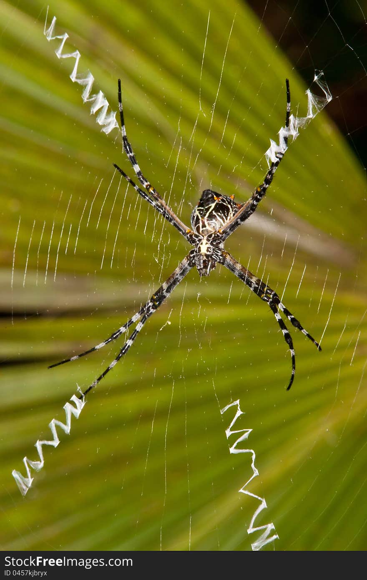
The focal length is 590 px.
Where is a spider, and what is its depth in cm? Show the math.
Pixel: (204, 248)
Opposite edges: (86, 394), (287, 81)
Size in the image = √((287 - 86)² + (394 - 81)²) = 372 px
Real size ≈ 5.9 cm
Depth = focal length × real size / size in the image = 590 × 5.9 / 372 = 9.4 cm
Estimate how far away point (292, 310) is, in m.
0.094
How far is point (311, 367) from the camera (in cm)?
8.7
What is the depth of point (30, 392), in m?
0.075
